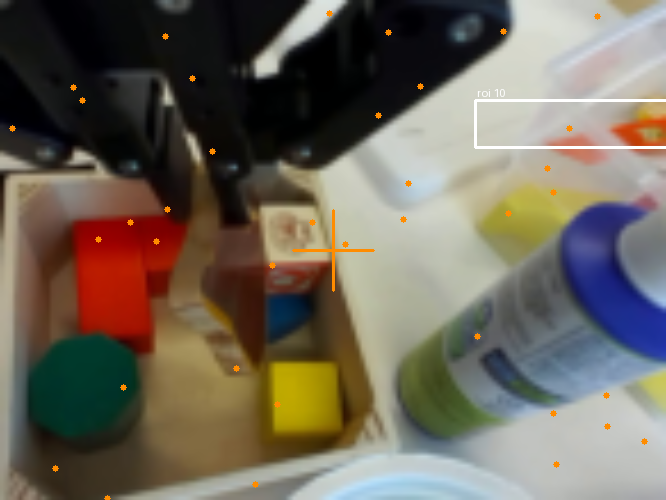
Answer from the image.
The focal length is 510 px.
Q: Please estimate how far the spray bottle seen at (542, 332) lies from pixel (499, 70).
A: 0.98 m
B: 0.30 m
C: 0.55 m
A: B
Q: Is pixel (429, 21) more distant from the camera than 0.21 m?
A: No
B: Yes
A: A
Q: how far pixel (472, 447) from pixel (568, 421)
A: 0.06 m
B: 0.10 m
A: A
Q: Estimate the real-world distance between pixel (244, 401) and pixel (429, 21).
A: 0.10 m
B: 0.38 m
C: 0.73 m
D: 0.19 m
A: D
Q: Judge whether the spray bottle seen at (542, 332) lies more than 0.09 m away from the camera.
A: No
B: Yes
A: B
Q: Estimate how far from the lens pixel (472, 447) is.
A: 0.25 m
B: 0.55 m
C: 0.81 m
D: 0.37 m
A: A
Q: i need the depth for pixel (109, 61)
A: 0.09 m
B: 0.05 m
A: A
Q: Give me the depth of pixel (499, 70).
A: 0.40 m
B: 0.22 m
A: A
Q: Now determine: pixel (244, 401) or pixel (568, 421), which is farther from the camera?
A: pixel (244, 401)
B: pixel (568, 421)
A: B
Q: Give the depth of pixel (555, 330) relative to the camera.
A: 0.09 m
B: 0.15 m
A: B
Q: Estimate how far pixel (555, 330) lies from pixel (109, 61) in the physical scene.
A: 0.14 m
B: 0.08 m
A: A
